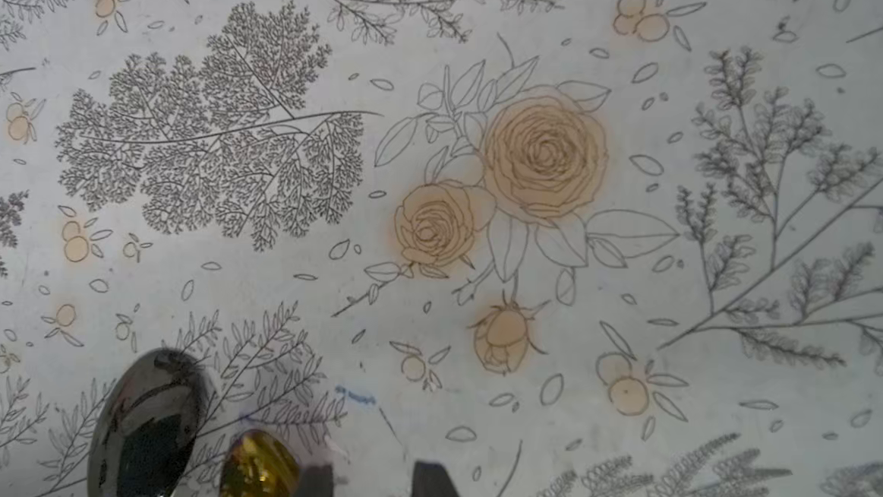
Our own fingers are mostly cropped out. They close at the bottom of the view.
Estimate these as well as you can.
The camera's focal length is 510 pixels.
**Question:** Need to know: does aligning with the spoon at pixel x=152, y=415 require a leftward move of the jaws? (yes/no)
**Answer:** Yes.

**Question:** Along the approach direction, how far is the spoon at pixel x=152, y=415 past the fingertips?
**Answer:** About 2.4 inches, forward only.

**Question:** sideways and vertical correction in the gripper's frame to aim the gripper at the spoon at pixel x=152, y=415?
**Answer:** Move 2.9 inches left and 1.9 inches down.

